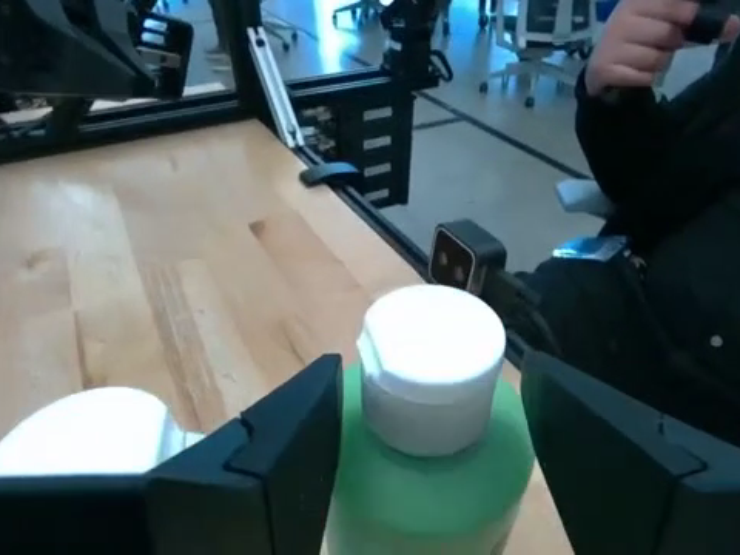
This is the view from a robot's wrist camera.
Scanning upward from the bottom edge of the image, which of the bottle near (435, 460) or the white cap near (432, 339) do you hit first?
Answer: the bottle
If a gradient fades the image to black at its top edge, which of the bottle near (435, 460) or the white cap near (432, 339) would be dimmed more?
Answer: the white cap
